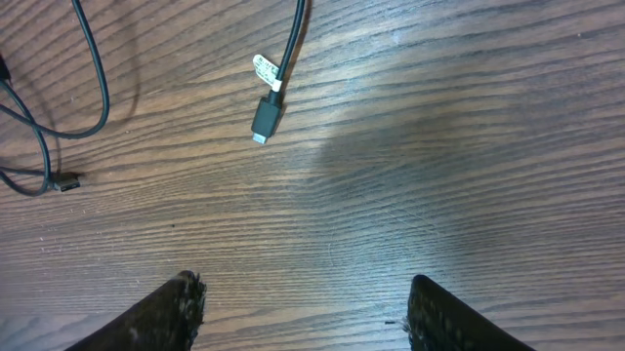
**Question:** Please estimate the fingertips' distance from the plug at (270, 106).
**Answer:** Something like 10.7 cm.

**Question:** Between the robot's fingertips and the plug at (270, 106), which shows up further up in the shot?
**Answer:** In the shot, the plug at (270, 106) appears further up.

